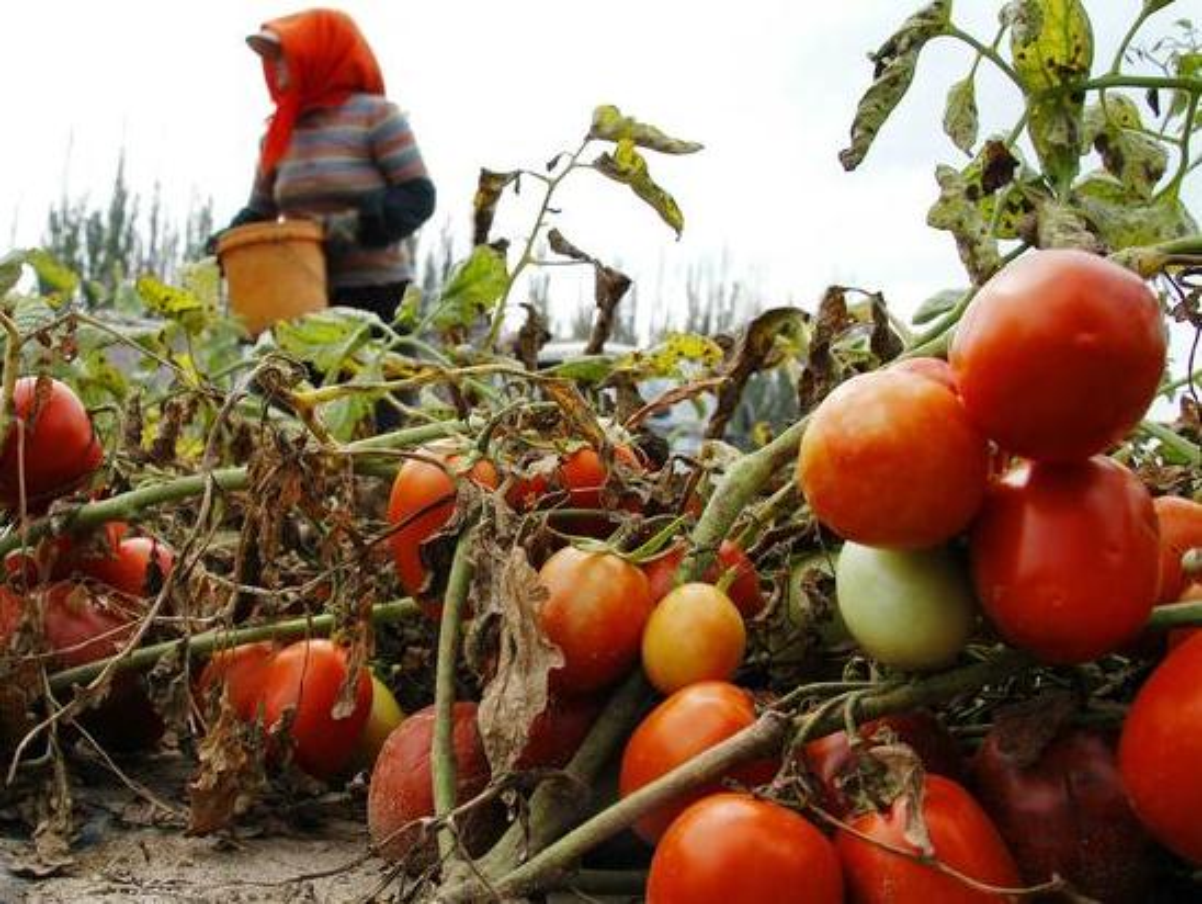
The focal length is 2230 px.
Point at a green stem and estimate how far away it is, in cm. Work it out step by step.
Location: (227, 639)
Endpoints: (51, 679), (415, 604)
Apparent span = √((415 - 51)² + (679 - 604)²) = 372 px
True span ≈ 15.8 cm
Distance = focal length × true span / apparent span = 2230 × 15.8 / 372 = 94.7 cm
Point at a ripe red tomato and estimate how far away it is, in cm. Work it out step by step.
Location: (1060, 354)
Endpoints: (981, 428), (1141, 279)
Apparent span = √((1141 - 981)² + (428 - 279)²) = 219 px
True span ≈ 6.6 cm
Distance = focal length × true span / apparent span = 2230 × 6.6 / 219 = 67.2 cm
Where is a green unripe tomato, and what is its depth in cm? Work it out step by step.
Location: (906, 604)
Endpoints: (836, 567), (968, 637)
Apparent span = √((968 - 836)² + (637 - 567)²) = 149 px
True span ≈ 4.8 cm
Distance = focal length × true span / apparent span = 2230 × 4.8 / 149 = 71.8 cm
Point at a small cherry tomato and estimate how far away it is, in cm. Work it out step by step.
Location: (692, 637)
Endpoints: (650, 681), (729, 600)
Apparent span = √((729 - 650)² + (681 - 600)²) = 113 px
True span ≈ 3.9 cm
Distance = focal length × true span / apparent span = 2230 × 3.9 / 113 = 77.0 cm
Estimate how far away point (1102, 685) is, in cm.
76.3
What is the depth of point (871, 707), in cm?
72.2
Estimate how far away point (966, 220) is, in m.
0.845
